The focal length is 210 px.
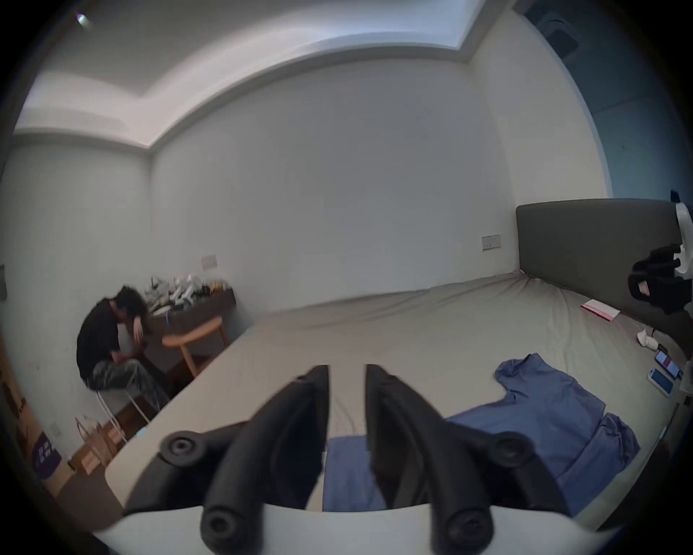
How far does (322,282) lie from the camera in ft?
4.627

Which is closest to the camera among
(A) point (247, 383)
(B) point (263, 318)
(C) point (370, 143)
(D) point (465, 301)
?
(A) point (247, 383)

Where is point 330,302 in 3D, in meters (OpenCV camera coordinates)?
(-0.111, 0.166, 1.418)

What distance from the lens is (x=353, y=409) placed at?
0.491 metres

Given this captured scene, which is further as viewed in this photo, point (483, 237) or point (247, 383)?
point (483, 237)

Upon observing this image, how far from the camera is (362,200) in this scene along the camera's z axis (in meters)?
1.272

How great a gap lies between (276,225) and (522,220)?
5.812 feet

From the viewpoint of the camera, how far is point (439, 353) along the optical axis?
653mm

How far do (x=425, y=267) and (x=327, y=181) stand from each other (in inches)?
34.59

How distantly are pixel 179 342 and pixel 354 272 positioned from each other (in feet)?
3.878

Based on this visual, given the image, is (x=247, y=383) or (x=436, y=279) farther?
(x=436, y=279)

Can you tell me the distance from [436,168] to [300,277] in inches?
47.78

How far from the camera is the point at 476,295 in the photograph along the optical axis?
104.3 cm

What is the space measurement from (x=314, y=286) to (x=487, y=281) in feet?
3.970

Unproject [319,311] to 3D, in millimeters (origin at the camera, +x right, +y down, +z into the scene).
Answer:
(-174, 211, 1298)

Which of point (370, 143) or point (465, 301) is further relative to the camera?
point (370, 143)

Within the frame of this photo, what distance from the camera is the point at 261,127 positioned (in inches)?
47.04

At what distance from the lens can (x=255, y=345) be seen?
0.972 m

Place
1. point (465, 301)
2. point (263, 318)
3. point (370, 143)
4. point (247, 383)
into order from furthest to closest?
point (263, 318) > point (370, 143) > point (465, 301) > point (247, 383)

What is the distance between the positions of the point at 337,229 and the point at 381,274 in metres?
0.417

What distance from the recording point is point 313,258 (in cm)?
138.0

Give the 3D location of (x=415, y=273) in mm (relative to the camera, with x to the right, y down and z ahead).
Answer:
(467, -32, 1342)

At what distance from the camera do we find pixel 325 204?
51.03 inches
